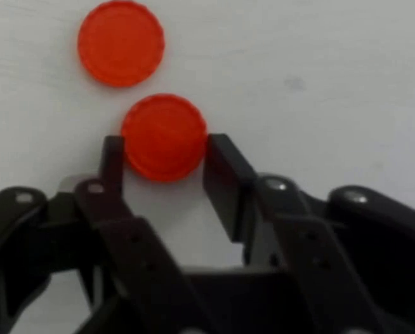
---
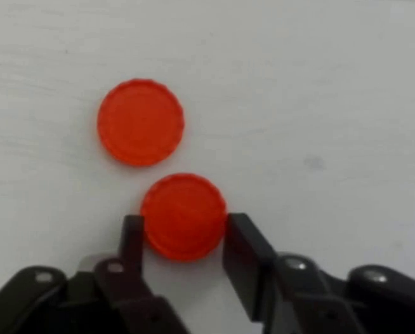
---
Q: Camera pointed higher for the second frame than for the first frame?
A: yes
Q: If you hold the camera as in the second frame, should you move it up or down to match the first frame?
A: down
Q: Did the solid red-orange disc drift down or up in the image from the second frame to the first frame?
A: up
